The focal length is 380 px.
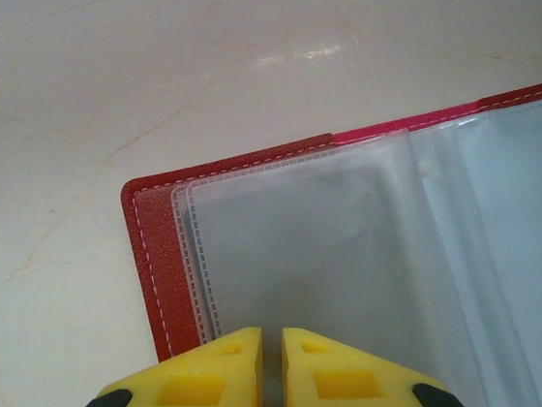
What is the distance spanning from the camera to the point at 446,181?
10.5 centimetres

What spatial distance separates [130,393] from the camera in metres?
0.062

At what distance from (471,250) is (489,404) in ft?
0.129

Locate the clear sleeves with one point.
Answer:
[323, 245]

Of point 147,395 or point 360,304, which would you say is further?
point 360,304

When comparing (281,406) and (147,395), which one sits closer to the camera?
(147,395)

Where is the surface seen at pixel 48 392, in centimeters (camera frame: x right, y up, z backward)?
(-6.1, -5.2, -10.2)

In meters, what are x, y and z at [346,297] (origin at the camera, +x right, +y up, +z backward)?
(0.020, -0.025, -0.100)

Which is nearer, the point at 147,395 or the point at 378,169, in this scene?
the point at 147,395

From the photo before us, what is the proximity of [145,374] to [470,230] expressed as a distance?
8.7cm

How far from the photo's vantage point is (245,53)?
0.112 metres

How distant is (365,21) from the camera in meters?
0.112

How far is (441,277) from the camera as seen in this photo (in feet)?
0.331

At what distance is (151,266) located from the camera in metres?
0.103

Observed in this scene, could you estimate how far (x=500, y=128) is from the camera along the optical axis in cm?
10.6

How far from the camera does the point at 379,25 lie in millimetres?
112

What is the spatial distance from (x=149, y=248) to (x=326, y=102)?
0.065 metres

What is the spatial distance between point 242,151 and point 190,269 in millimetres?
36
